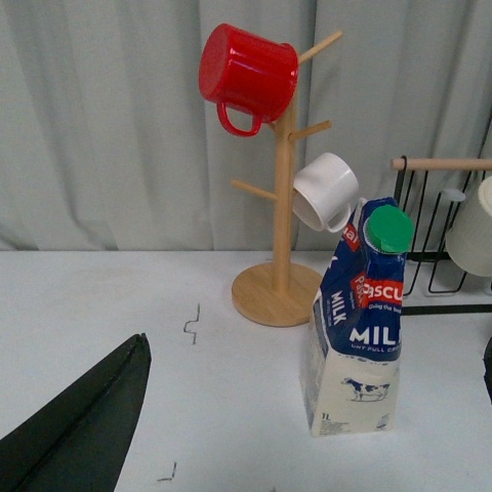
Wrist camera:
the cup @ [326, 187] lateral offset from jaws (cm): right 5.2
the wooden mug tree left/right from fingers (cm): left 0.6
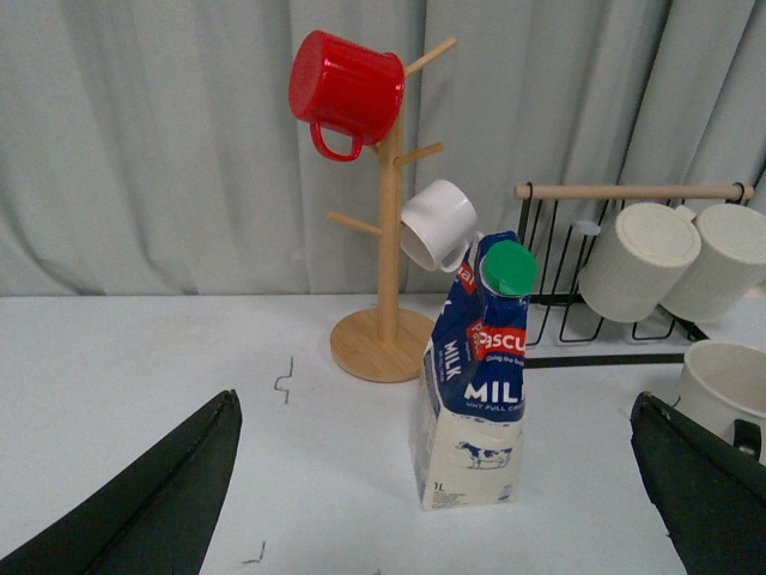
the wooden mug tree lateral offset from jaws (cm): left 1.6
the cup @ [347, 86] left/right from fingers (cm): left 3.4
